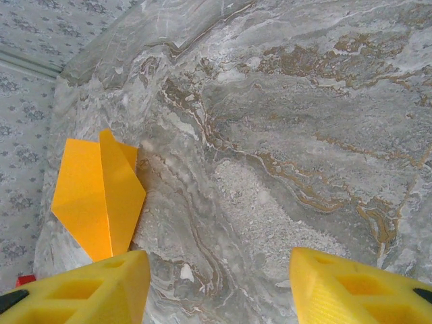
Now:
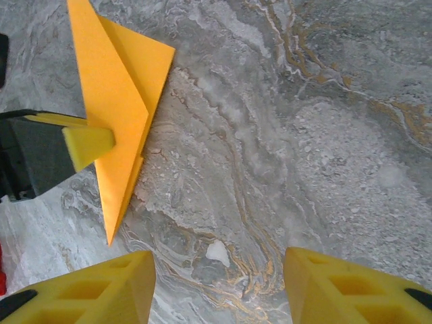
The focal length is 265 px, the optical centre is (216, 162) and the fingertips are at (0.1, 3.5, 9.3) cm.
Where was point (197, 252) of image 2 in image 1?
[175, 276]
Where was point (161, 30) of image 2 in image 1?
[144, 133]
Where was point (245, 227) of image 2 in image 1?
[199, 250]
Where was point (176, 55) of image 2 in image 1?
[153, 147]
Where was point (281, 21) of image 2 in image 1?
[201, 118]
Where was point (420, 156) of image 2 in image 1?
[274, 181]
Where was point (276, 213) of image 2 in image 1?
[213, 236]
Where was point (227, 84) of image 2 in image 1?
[180, 160]
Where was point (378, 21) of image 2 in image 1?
[243, 112]
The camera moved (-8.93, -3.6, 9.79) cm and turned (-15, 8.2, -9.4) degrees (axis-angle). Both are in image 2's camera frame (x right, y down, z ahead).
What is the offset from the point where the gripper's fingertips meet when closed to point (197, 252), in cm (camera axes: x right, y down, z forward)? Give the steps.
Same point in image 1: (175, 276)
Lens distortion: small
Without the rotation = (175, 276) rotated by (15, -8.2, 9.4) degrees = (127, 193)
Disparity in x = 127 − 197 = -70 px
Pixels from centre = 127 − 216 = -89 px
Depth = (focal length × move right − pixels from centre × move ahead) ÷ disparity = (265 × (-8.93) − (-89) × 9.79) ÷ (-70) = (-2366.45 − (-871.31)) ÷ (-70) = -1495.14 ÷ (-70) = 21.4 cm
Right of the camera = (x − centre x) × depth ÷ focal length = (197 − 216) × 21.4 ÷ 265 = -1.5 cm
Down from the camera = (y − centre y) × depth ÷ focal length = (252 − 162) × 21.4 ÷ 265 = 7.3 cm
Offset = (right, down, depth) − fingertips = (-1.5, 7.3, 21.4) − (0.1, 3.5, 9.3) = (-1.6, 3.8, 12.1) cm
Between the fingers? no
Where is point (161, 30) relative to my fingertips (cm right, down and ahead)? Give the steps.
Same point in image 1: (144, 133)
Lens distortion: small
Without the rotation = (144, 133) rotated by (15, -8.2, 9.4) degrees = (107, 39)
Disparity in x = 107 − 161 = -54 px
Pixels from centre = 107 − 216 = -109 px
Depth = (focal length × move right − pixels from centre × move ahead) ÷ disparity = (265 × (-8.93) − (-109) × 9.79) ÷ (-54) = (-2366.45 − (-1067.11)) ÷ (-54) = -1299.34 ÷ (-54) = 24.1 cm
Right of the camera = (x − centre x) × depth ÷ focal length = (161 − 216) × 24.1 ÷ 265 = -5.0 cm
Down from the camera = (y − centre y) × depth ÷ focal length = (30 − 162) × 24.1 ÷ 265 = -12.0 cm
Offset = (right, down, depth) − fingertips = (-5.0, -12.0, 24.1) − (0.1, 3.5, 9.3) = (-5.1, -15.5, 14.8) cm
Between the fingers? no
